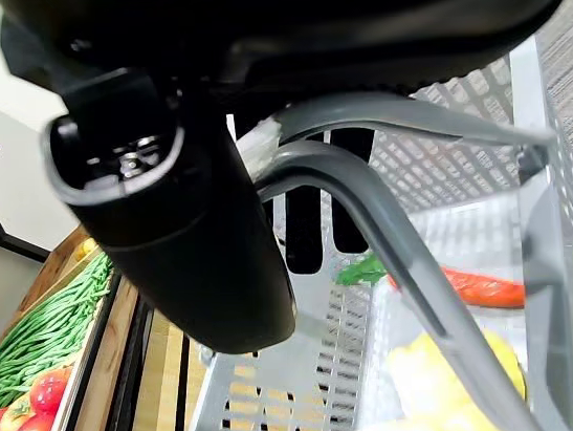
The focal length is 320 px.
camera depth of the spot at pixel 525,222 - 18 cm
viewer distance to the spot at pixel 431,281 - 10 cm
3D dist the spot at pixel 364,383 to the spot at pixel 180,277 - 37 cm
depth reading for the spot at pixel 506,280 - 31 cm
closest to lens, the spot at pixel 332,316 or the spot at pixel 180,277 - The spot at pixel 180,277
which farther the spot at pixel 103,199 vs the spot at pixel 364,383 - The spot at pixel 364,383
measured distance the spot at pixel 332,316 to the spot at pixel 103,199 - 34 cm
